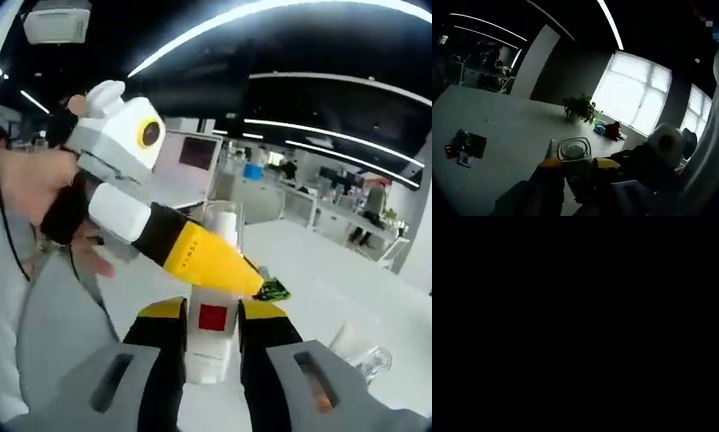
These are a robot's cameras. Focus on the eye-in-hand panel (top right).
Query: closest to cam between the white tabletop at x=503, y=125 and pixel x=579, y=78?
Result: The white tabletop at x=503, y=125.
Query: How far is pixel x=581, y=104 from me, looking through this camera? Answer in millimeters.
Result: 1077 mm.
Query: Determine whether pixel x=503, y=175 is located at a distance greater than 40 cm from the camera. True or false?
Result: False.
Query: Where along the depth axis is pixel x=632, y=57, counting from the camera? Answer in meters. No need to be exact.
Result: 2.28 m.
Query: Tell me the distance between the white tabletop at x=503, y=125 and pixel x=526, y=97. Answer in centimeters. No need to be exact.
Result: 274 cm.
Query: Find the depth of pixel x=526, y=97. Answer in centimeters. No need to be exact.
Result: 294 cm.
